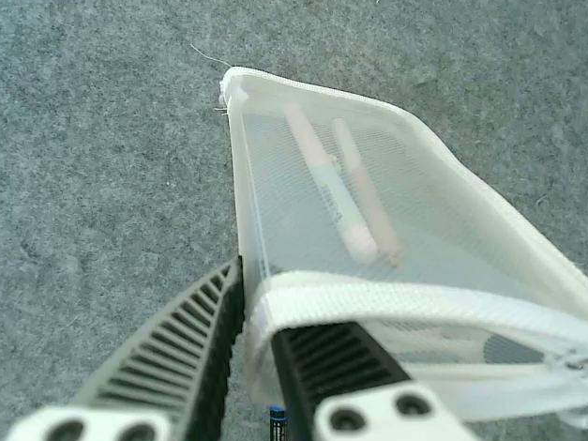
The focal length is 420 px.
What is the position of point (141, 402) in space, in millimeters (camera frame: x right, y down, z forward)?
(-28, 34, 79)

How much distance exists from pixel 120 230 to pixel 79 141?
0.056 metres

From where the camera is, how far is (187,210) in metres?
0.253

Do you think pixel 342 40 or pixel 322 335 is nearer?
pixel 322 335

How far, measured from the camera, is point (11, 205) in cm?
23.7

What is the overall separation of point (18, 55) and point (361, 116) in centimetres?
20.7

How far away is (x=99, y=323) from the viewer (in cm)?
24.3

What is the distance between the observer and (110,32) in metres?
0.250

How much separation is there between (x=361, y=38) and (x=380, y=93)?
0.121 feet

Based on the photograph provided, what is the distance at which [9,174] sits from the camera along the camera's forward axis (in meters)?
0.237

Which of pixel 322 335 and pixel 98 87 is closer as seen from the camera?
pixel 322 335

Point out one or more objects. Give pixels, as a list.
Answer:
- white mesh pouch (368, 212)

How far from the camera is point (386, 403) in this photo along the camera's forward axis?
0.237 feet

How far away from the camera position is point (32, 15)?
0.243 m

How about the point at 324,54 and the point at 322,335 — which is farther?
the point at 324,54

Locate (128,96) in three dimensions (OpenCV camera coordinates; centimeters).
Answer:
(-9.7, -7.3, 25.0)

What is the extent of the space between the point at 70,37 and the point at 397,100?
20.2cm

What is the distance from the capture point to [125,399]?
0.079 metres
